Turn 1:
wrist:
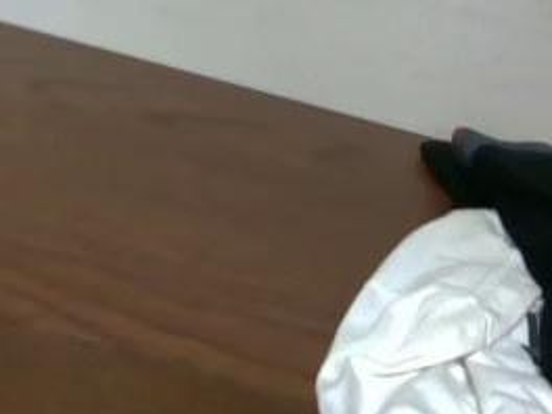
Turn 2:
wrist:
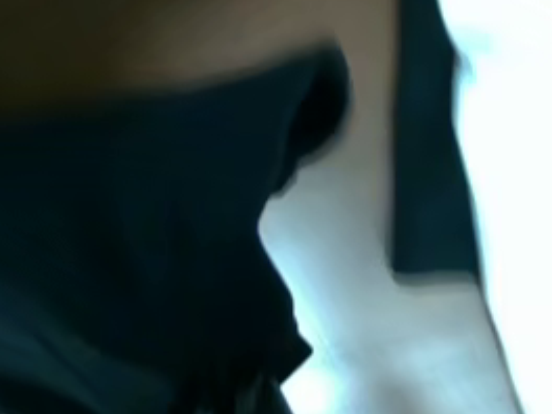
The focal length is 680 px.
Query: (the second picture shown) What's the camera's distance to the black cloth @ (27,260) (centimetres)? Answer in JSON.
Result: {"estimate_cm": 21.1}
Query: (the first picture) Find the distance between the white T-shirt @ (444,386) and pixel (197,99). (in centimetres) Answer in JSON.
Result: {"estimate_cm": 34.3}
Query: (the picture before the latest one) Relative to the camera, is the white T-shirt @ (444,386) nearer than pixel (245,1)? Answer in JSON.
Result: {"estimate": true}
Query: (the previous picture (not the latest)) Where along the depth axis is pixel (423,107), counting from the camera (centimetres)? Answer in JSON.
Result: {"estimate_cm": 61.5}
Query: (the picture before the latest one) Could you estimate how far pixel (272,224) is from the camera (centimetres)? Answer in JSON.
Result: {"estimate_cm": 44.7}
